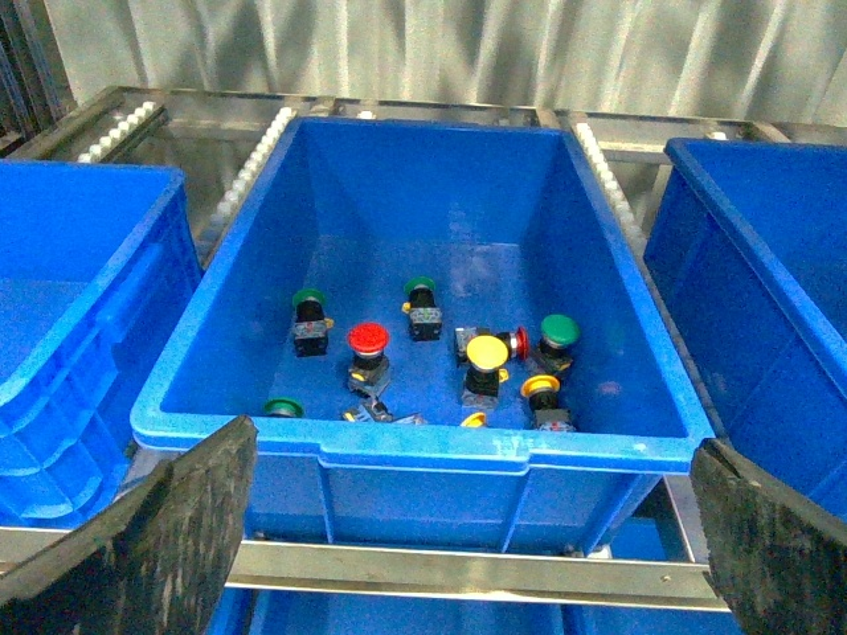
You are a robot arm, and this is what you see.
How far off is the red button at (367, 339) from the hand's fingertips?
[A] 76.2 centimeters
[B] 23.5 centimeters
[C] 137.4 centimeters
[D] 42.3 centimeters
[D]
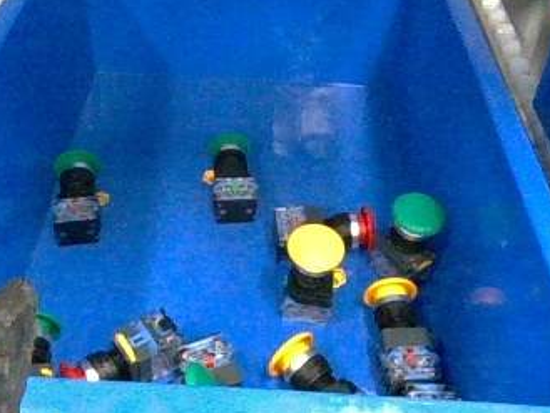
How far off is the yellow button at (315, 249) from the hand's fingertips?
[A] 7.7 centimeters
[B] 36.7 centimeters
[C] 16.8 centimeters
[B]
